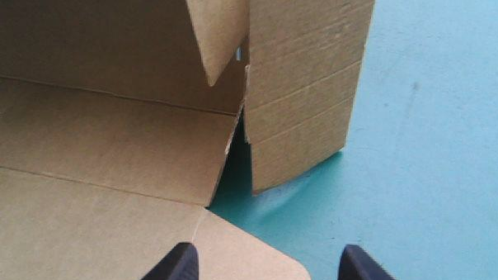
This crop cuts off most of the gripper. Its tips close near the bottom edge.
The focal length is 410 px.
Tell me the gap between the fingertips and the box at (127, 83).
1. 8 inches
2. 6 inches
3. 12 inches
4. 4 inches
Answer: 3
